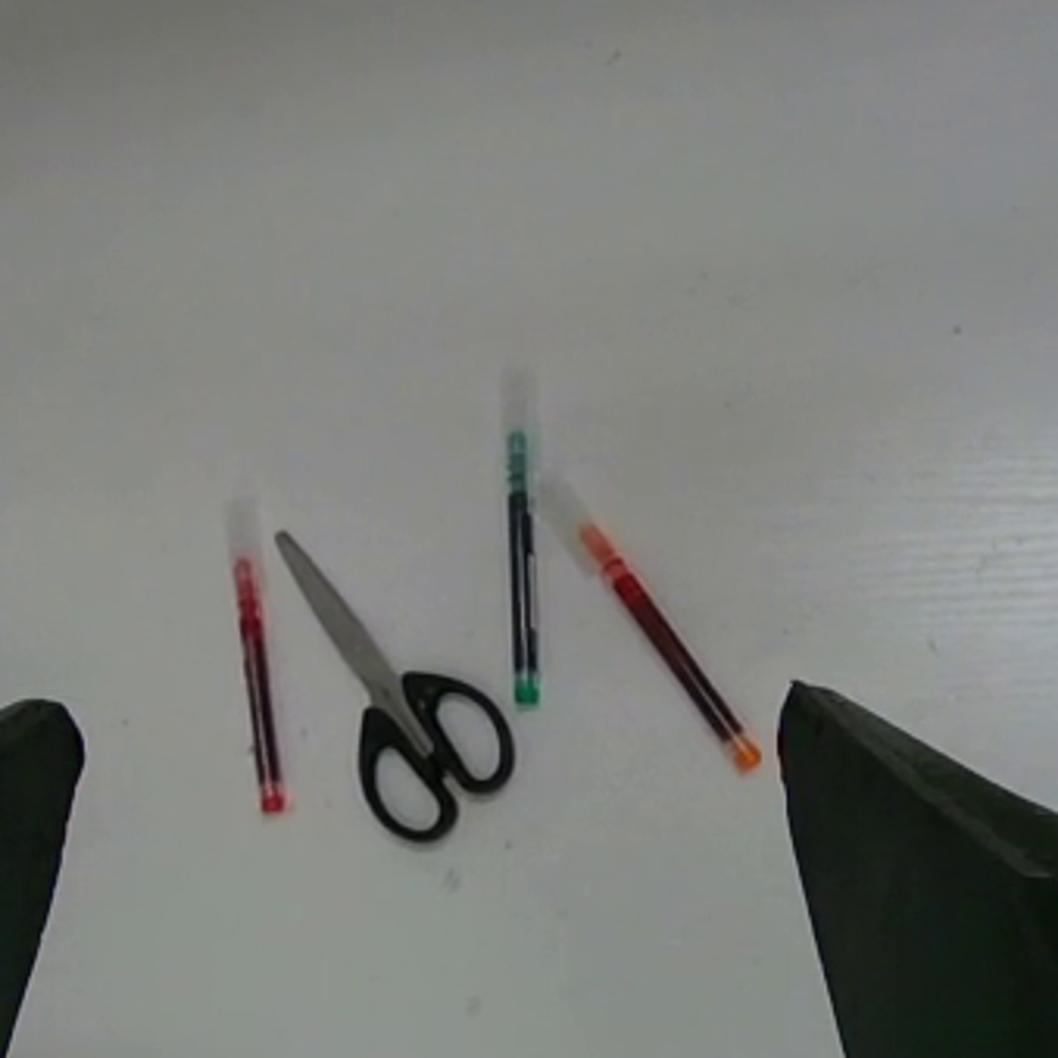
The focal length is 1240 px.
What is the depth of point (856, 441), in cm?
45.2
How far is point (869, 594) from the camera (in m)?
0.435
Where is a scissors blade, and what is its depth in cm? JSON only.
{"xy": [347, 631], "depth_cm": 51.4}
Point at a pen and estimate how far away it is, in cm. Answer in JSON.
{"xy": [591, 544], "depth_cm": 48.0}
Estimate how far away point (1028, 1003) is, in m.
0.084
